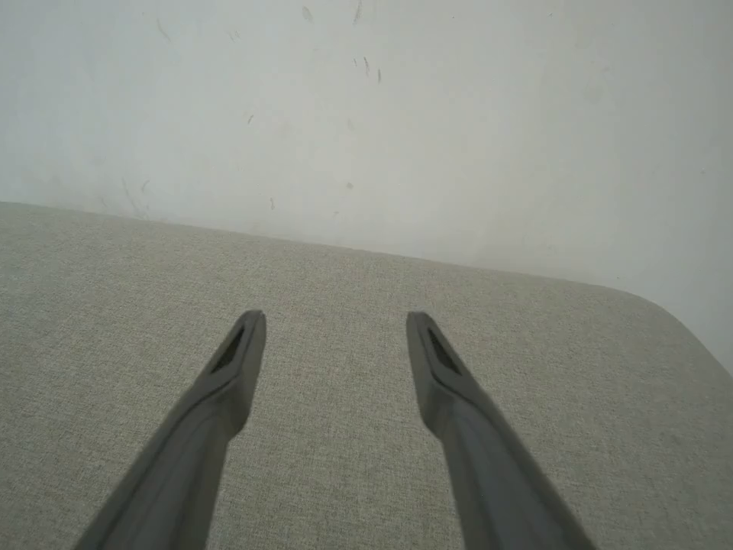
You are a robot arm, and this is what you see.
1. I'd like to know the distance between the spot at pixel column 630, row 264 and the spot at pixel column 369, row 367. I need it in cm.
49.2
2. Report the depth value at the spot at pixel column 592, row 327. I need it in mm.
406
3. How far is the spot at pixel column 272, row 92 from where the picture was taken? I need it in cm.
50.3
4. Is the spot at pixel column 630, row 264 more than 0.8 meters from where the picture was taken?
No.
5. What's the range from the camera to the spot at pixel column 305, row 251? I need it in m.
0.460
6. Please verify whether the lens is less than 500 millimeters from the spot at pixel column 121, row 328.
Yes.
